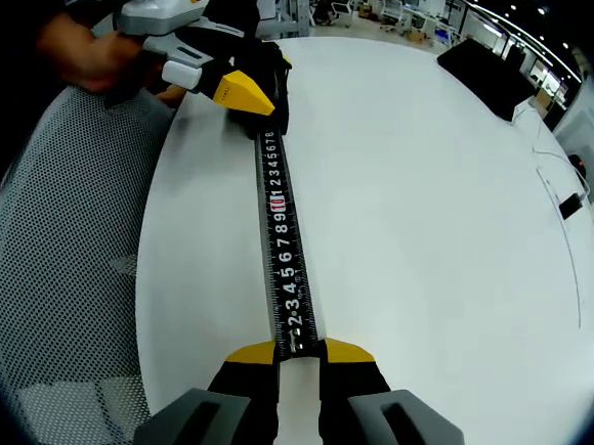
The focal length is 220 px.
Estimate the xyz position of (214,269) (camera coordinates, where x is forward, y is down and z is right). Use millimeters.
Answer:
(147, 34, -60)

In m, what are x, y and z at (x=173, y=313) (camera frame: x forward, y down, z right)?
(0.132, 0.067, -0.092)

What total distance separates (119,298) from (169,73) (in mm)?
207

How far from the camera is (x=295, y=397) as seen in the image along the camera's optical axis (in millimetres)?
106

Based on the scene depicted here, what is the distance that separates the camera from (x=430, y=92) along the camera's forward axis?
9.71 inches

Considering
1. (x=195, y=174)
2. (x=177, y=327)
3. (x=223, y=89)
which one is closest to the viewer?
(x=177, y=327)

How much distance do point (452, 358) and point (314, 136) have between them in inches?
9.07

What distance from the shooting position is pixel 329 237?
154mm

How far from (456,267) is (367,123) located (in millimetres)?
167

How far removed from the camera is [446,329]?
11.9 cm

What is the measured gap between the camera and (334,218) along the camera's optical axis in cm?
16.1

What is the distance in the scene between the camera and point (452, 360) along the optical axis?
108 mm

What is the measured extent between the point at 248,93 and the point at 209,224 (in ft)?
0.37

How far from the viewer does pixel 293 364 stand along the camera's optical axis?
0.12 meters

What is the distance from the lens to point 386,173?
0.18 meters

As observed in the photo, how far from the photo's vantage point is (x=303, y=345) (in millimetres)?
102

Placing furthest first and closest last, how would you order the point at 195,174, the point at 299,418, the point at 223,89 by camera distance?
the point at 195,174 > the point at 223,89 > the point at 299,418

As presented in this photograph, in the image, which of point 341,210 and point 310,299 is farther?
point 341,210

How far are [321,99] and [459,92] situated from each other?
0.29 metres

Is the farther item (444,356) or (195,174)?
(195,174)

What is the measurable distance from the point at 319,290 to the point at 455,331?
0.378 feet

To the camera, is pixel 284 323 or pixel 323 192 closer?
pixel 284 323

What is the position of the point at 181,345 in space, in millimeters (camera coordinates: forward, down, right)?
(122, 87, -84)
